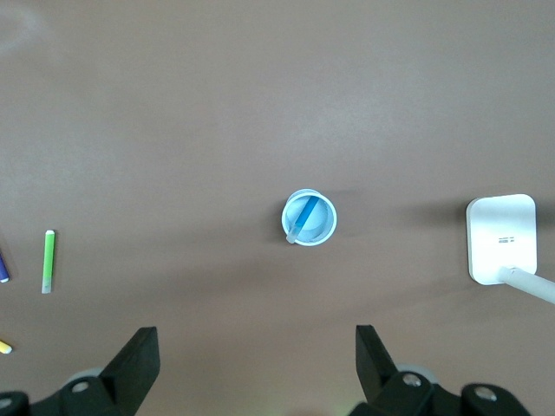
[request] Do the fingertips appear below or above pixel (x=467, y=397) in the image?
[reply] above
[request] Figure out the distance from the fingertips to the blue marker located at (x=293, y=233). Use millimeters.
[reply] 407 mm
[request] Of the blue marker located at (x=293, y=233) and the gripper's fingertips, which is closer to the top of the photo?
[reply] the blue marker located at (x=293, y=233)
